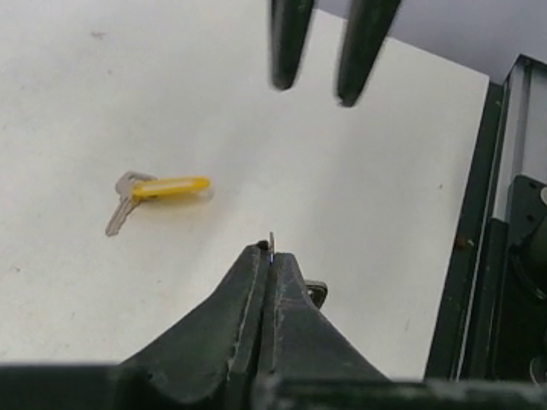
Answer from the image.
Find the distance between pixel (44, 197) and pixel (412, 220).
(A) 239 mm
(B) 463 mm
A
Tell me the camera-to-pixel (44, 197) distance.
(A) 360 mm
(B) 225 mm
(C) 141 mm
A
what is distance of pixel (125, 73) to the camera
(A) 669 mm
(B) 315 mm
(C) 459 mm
C
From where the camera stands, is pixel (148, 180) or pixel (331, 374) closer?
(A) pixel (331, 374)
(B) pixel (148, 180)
A
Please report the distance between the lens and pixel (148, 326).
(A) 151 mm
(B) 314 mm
B
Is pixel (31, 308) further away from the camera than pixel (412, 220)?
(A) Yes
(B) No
B
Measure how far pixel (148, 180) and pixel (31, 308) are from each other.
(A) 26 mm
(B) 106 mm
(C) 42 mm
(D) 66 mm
B
